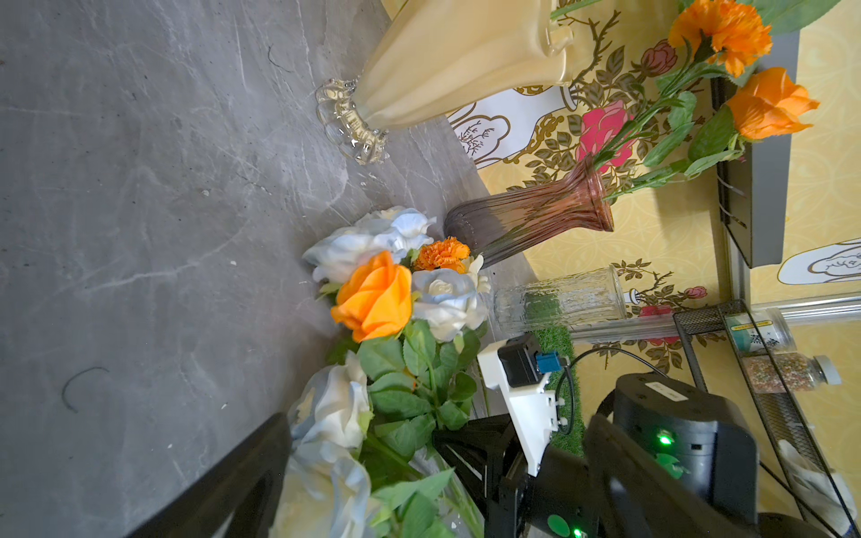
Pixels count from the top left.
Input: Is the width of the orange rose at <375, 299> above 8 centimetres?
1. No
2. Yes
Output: 1. No
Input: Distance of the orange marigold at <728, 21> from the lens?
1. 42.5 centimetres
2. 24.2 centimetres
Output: 2. 24.2 centimetres
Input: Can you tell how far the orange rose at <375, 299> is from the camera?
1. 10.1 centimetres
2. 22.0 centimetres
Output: 2. 22.0 centimetres
